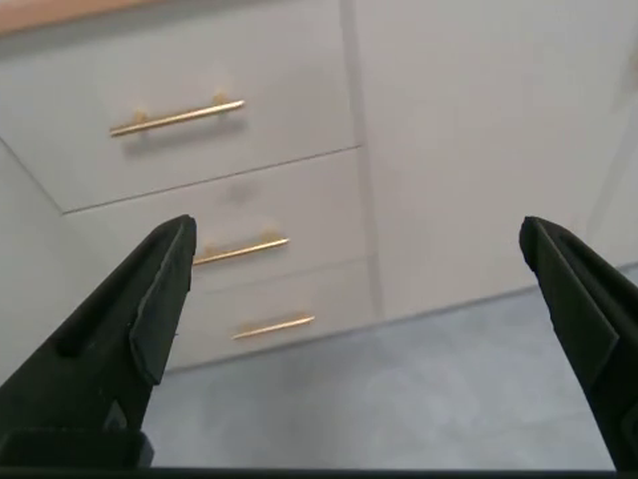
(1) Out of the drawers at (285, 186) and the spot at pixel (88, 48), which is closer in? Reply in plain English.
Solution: The spot at pixel (88, 48) is closest.
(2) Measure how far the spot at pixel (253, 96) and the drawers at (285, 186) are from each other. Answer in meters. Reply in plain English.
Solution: Approximately 0.148 m.
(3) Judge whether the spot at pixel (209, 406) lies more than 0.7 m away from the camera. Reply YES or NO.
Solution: YES
